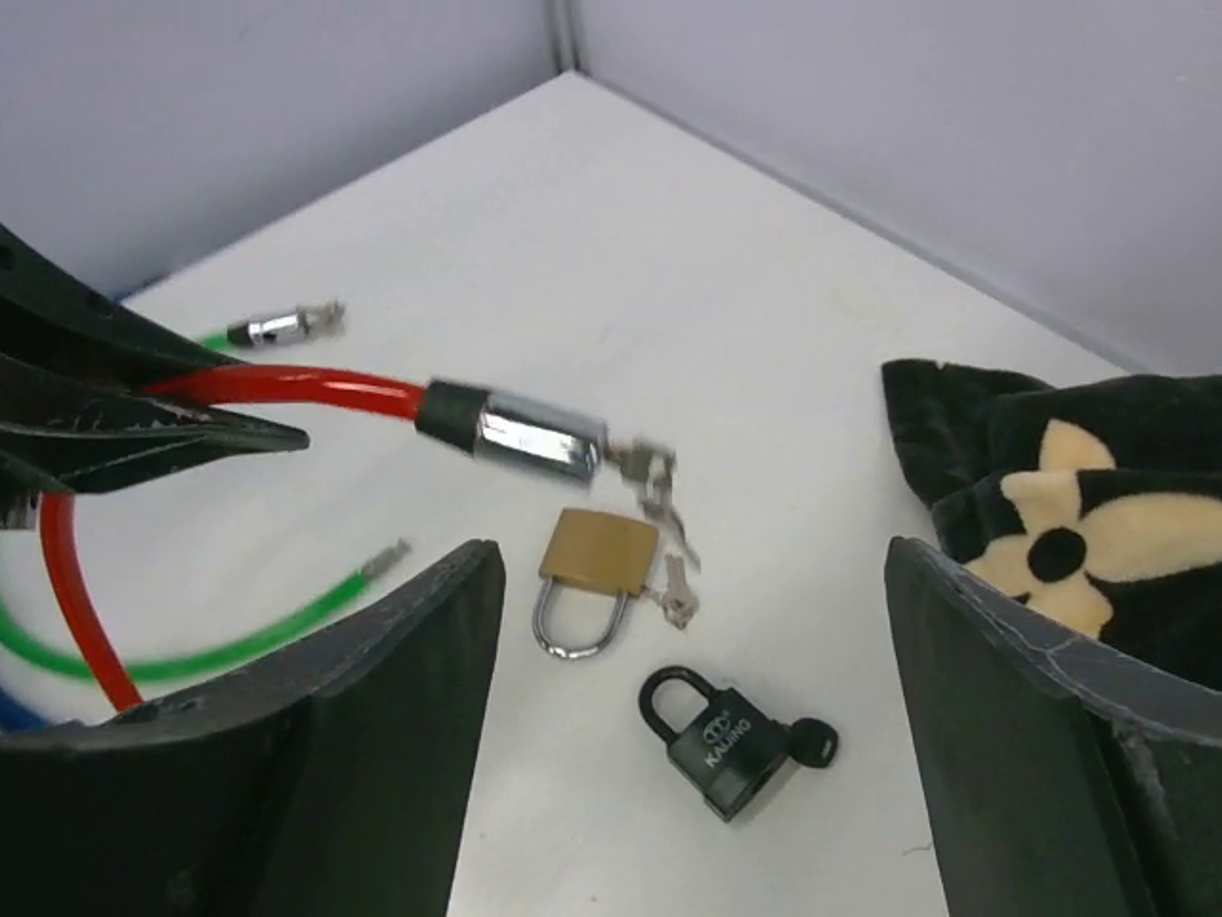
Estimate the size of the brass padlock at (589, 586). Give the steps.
Real size ≈ 9.5 cm
Edge pixels: (569, 658), (610, 515)
Size in the image = √((610 - 569)² + (658 - 515)²) = 149 px
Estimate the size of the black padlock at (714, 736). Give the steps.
Real size ≈ 9.1 cm
Edge pixels: (649, 676), (765, 783)
Size in the image = √((765 - 649)² + (783 - 676)²) = 158 px
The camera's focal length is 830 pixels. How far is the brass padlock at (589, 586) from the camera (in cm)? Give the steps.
Distance from the camera = focal length · real size / size in the image = 830 · 9.5 / 149 = 52.9 cm
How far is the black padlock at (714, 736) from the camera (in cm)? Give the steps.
Distance from the camera = focal length · real size / size in the image = 830 · 9.1 / 158 = 47.8 cm
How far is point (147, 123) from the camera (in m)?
0.667
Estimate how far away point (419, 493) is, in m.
0.574
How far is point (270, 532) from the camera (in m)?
0.557
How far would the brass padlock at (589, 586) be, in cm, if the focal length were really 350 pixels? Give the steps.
Distance from the camera = focal length · real size / size in the image = 350 · 9.5 / 149 = 22.3 cm
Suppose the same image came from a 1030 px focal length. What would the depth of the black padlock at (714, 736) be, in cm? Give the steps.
Distance from the camera = focal length · real size / size in the image = 1030 · 9.1 / 158 = 59.3 cm
